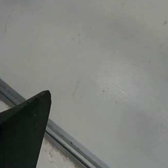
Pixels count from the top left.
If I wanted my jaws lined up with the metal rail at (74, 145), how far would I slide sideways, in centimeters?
left by 7.2 cm
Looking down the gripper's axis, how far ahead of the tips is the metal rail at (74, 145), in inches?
about 2.5 in
